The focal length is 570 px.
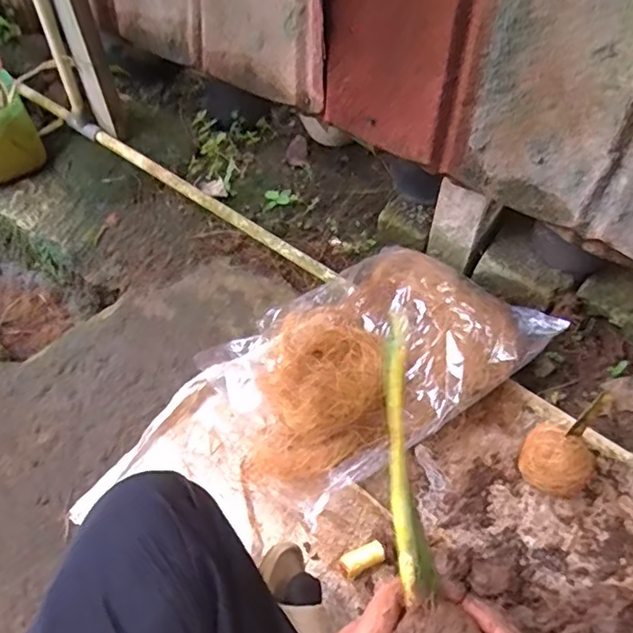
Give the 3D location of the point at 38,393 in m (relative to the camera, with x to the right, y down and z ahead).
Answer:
(-0.416, 0.114, 0.849)

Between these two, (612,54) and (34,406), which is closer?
(612,54)

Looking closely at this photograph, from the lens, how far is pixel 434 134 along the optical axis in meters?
0.722

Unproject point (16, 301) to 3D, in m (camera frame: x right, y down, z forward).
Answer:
(-0.613, -0.031, 1.160)

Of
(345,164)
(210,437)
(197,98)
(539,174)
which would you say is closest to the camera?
(539,174)

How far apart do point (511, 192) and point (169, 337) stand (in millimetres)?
552

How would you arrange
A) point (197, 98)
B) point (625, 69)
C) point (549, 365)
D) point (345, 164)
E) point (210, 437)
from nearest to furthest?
1. point (625, 69)
2. point (210, 437)
3. point (549, 365)
4. point (345, 164)
5. point (197, 98)

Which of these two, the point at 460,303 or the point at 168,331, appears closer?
the point at 460,303

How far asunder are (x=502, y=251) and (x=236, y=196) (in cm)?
51.4

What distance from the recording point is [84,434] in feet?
2.657

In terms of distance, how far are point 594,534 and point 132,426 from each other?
641 millimetres

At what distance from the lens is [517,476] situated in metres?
0.773

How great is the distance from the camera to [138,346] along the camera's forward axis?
0.897 meters

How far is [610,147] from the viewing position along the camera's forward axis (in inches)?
23.39

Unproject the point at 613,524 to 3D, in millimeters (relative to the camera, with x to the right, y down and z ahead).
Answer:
(388, 272, 743)

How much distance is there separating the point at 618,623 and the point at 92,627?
0.561 meters

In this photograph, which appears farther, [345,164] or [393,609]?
[345,164]

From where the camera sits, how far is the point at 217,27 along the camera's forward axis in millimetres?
863

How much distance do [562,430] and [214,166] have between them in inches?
31.62

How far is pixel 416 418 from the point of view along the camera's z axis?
2.515ft

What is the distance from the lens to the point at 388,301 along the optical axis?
81.5 centimetres

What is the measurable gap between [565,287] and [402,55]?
1.427 ft

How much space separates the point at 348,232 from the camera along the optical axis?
1078 mm
